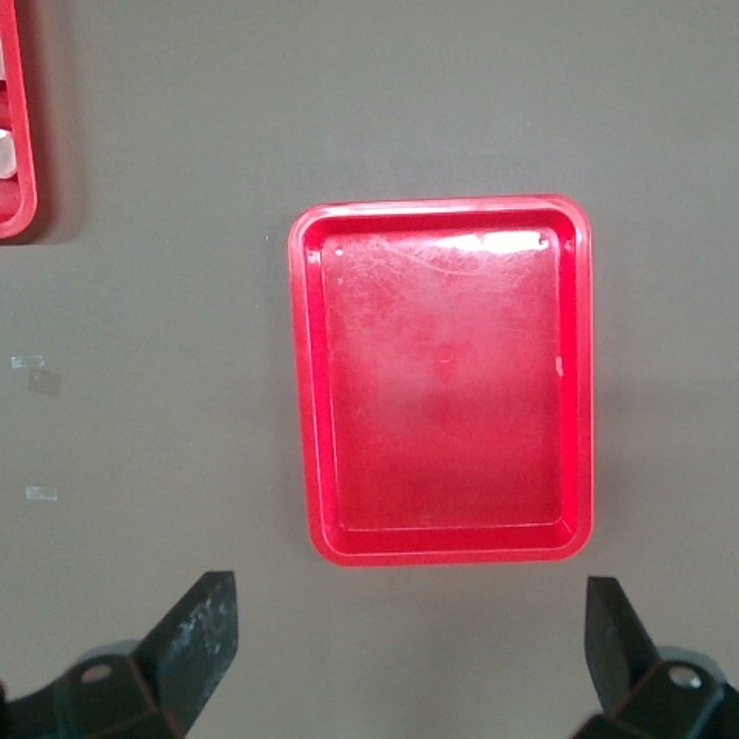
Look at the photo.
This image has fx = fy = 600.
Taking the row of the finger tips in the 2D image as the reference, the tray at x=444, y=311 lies above it.
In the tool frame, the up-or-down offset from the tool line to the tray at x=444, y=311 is 70 mm up.
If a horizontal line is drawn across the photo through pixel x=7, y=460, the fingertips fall below it.
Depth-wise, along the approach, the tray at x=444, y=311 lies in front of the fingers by 402 mm.
